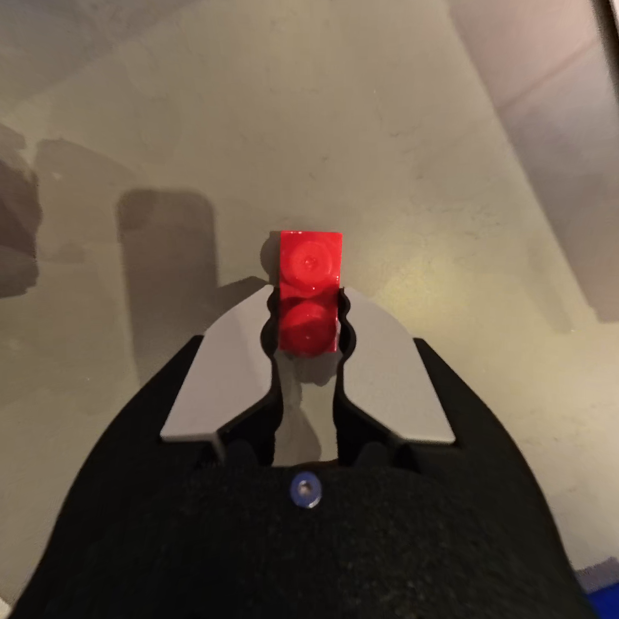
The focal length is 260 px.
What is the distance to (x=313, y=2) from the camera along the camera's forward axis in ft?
0.422

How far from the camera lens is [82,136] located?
136 millimetres

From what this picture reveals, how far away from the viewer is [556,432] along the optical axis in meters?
0.177

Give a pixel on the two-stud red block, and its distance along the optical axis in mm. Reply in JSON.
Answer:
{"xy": [309, 291], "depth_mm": 123}

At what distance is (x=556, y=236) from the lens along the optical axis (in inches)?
6.05

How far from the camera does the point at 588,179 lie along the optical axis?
148 millimetres

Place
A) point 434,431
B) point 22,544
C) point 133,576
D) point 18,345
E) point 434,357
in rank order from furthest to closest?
point 22,544
point 18,345
point 434,357
point 434,431
point 133,576

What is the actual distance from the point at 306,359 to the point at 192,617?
12.8cm

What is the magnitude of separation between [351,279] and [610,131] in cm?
16.4

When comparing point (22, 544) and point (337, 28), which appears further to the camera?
point (22, 544)

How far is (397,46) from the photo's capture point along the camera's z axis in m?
0.133

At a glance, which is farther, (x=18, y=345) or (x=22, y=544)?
(x=22, y=544)

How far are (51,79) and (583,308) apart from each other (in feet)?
1.062

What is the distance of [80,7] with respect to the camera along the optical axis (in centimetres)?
12.6

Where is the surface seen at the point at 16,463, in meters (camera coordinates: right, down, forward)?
(-0.189, 0.099, 0.167)

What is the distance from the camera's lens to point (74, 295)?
150 mm

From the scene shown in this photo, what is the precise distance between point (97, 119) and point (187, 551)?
0.620 ft

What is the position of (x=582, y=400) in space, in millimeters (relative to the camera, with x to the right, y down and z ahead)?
(183, 61, 174)
